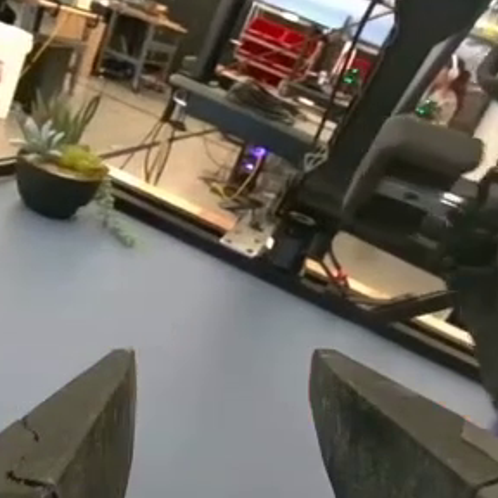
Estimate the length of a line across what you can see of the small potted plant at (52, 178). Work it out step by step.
Real size ≈ 10.3 cm
Opposite edges: (17, 187), (107, 166)
Size in pixels = √((107 − 17)² + (187 − 166)²) = 92 px
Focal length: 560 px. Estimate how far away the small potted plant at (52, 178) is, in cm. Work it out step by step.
Distance from the camera = focal length × real size / size in pixels = 560 × 10.3 / 92 = 62.7 cm
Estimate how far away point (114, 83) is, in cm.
554.6
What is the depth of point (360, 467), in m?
0.084
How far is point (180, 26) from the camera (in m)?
5.221
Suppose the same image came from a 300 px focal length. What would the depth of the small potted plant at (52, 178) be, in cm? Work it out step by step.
Distance from the camera = focal length × real size / size in pixels = 300 × 10.3 / 92 = 33.6 cm
